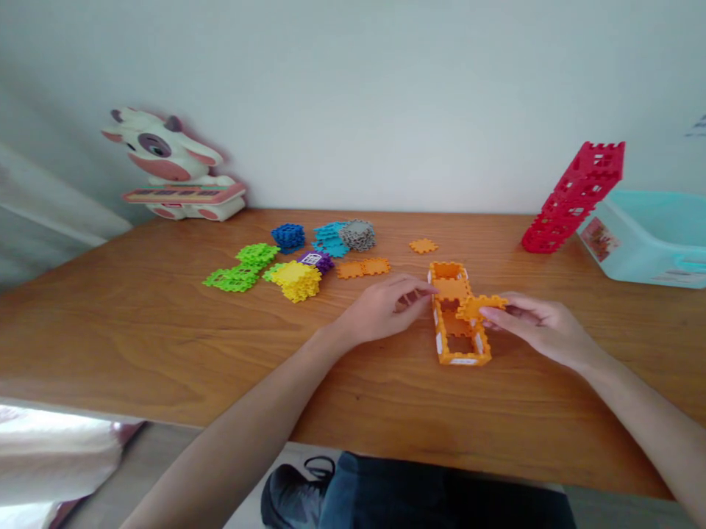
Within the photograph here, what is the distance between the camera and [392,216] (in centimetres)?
61.8

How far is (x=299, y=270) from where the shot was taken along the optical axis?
15.49 inches

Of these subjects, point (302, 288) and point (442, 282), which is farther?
point (302, 288)

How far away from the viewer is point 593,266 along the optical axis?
373mm

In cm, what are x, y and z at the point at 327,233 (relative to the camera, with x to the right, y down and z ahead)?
(-5.9, -9.7, 54.9)

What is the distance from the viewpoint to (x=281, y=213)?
737mm

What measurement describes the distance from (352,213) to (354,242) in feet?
0.767

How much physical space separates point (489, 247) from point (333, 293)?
347 mm

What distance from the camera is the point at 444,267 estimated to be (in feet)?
1.185

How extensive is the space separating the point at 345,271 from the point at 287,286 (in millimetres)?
120

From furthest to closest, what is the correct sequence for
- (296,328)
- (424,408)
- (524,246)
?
(524,246) → (296,328) → (424,408)

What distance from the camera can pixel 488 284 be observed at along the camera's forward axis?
1.228ft

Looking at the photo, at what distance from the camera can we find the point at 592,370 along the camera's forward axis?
19.8cm

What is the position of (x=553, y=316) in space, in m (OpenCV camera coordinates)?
(0.216, 0.075, 0.220)

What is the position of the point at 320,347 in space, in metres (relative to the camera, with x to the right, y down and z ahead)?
(-0.035, 0.122, 0.267)

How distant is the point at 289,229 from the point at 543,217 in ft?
1.708

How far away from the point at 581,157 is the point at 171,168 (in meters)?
0.836

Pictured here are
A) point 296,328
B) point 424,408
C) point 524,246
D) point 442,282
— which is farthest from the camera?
point 524,246

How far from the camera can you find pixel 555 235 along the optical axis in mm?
372

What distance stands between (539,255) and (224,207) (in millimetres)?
764

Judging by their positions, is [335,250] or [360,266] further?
[335,250]

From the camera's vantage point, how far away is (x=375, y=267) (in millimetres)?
450

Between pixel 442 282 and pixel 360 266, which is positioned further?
pixel 360 266
